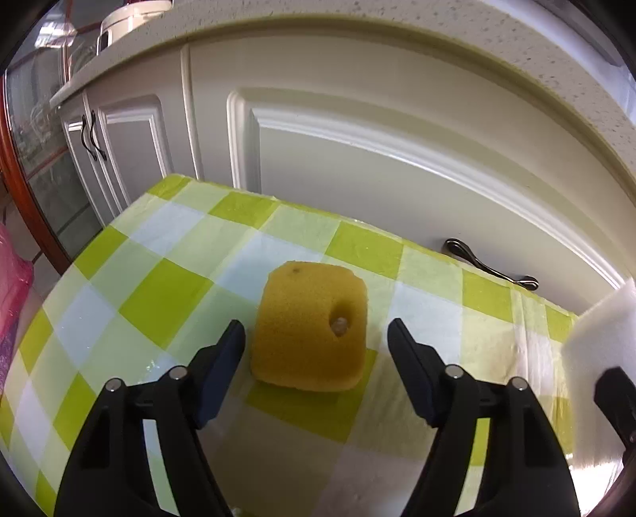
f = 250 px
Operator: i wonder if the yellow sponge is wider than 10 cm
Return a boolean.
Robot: False
